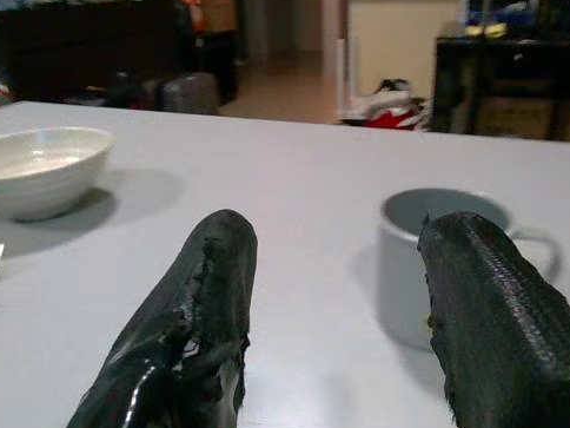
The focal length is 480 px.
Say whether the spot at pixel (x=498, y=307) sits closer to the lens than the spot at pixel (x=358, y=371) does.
Yes
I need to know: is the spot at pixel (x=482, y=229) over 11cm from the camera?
No
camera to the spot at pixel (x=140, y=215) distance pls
48.0cm
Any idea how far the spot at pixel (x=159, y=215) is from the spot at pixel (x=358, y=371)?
27.1cm
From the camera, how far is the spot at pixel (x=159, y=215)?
47.8cm
